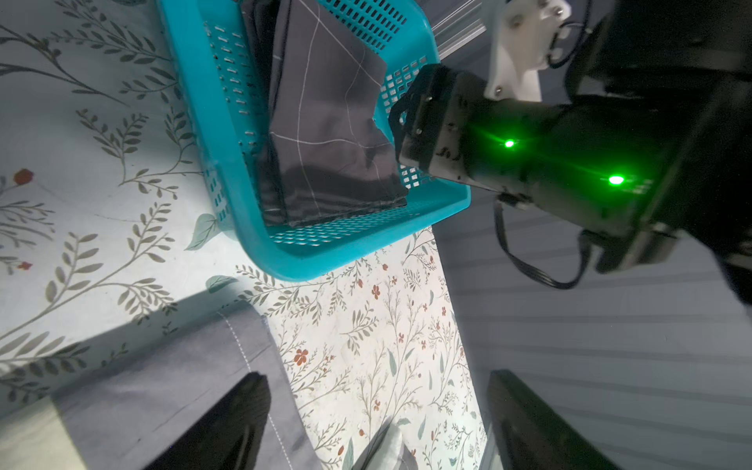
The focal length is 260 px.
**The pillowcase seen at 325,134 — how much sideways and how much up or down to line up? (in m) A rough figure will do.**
Left by 0.05 m; up by 0.05 m.

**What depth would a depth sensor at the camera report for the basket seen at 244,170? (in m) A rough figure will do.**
0.13 m.

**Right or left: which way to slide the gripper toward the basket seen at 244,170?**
Left.

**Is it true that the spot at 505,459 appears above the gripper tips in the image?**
No.

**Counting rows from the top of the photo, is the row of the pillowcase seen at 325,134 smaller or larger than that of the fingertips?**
Smaller.

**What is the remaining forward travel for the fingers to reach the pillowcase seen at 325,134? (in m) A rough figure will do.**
0.23 m.

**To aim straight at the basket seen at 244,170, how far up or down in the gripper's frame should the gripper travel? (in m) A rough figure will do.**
Up by 0.06 m.

